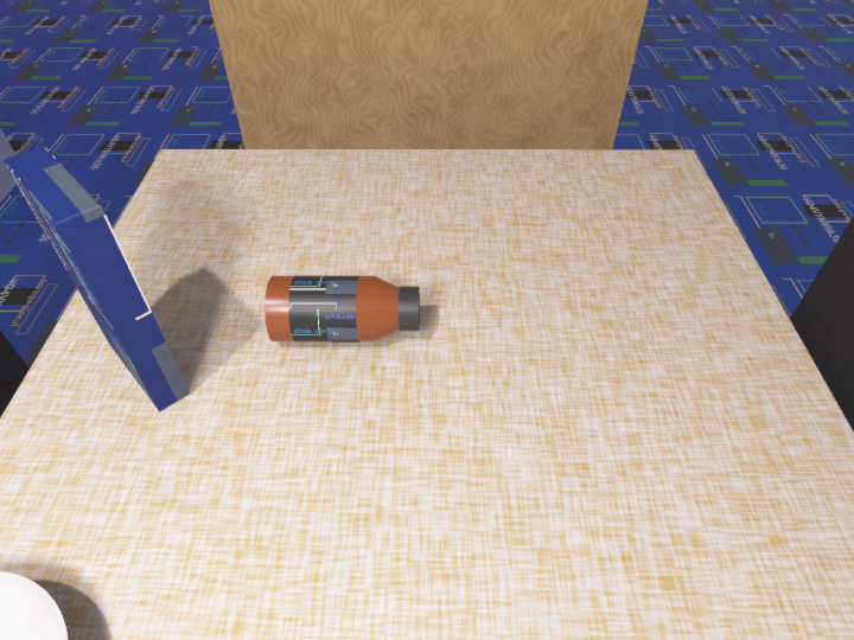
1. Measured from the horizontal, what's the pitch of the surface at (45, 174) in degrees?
0°
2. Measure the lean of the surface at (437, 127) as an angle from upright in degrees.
0°
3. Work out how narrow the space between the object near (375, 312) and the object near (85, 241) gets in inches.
2 inches
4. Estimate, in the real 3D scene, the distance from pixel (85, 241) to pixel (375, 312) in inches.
6 inches
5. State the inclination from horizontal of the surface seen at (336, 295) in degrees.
22°
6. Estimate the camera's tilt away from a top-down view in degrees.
44°
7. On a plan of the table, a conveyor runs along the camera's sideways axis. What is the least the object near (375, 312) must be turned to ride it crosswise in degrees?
89°
